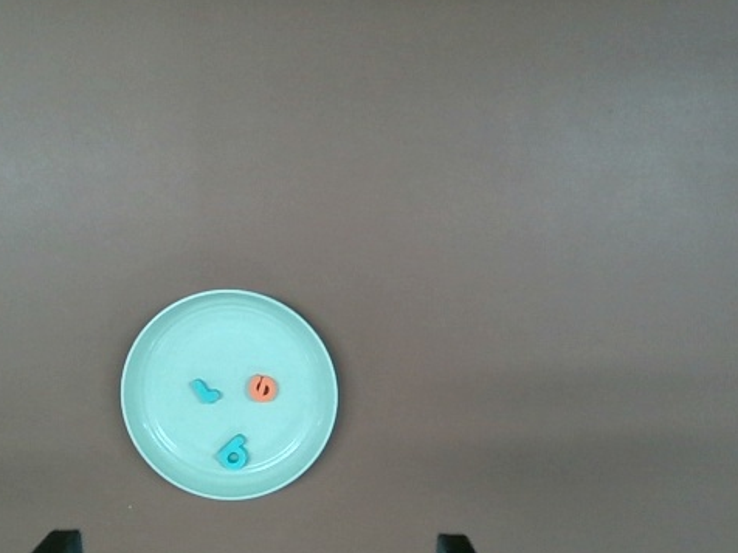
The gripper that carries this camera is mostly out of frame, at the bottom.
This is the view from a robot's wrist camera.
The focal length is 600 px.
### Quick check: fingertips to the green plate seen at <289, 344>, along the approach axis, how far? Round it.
40 centimeters from the fingertips.

